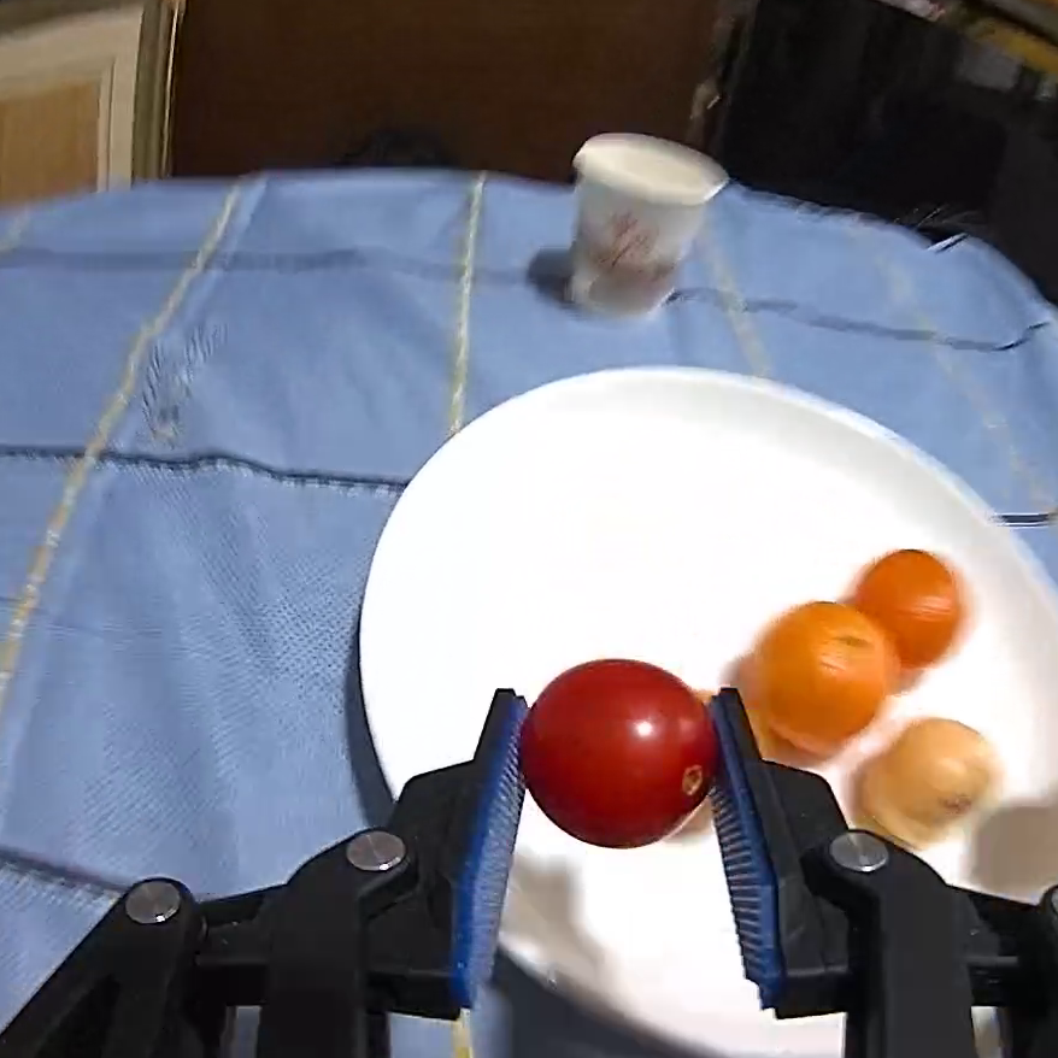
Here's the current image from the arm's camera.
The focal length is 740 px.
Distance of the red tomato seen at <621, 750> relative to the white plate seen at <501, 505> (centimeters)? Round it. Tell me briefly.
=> Roughly 16 cm.
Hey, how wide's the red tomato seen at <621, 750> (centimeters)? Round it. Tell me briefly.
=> Around 3 cm, I'd say.
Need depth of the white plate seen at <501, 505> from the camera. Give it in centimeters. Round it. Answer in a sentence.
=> The white plate seen at <501, 505> sits about 25 cm away.
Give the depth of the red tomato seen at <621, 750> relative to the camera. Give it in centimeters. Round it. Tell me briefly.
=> Somewhere near 10 cm.
